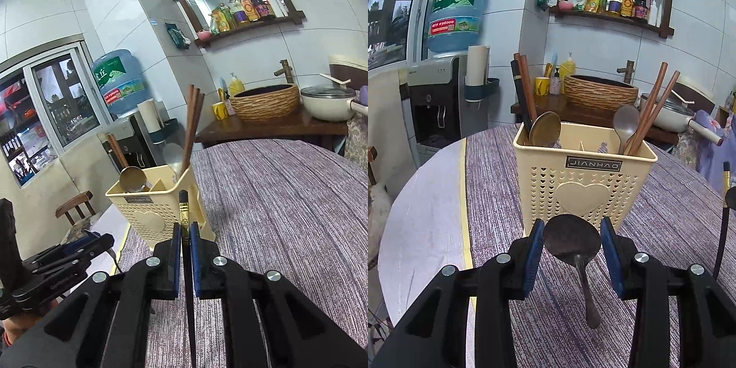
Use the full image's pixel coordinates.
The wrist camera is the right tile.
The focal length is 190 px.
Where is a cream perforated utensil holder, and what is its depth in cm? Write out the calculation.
Pixel: (583, 183)
Edges: (518, 177), (650, 172)
Size in pixels = sqrt((650 - 518)**2 + (177 - 172)**2) = 132 px
Real size ~ 13.4 cm
Depth = focal length * real size / size in pixels = 190 * 13.4 / 132 = 19.3 cm
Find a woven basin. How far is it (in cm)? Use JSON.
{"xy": [600, 90], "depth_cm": 74.5}
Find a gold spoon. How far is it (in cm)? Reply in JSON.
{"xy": [545, 129], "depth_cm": 20.0}
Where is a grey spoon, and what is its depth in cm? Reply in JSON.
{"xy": [626, 122], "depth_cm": 21.2}
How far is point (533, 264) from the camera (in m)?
0.083
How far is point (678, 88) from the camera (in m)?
0.866
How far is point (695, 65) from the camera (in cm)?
91.0
